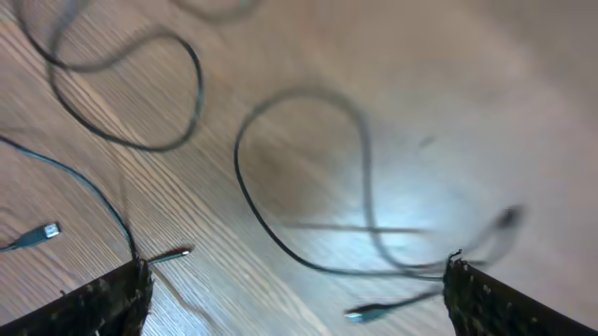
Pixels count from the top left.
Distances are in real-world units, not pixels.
The direct distance between the spot at (x=548, y=294) and the spot at (x=473, y=287) works out to 37 cm.
The distance from the camera to the spot at (x=187, y=145) is 35 cm.
In this image, the depth of the spot at (x=543, y=201) is roughly 34 cm.
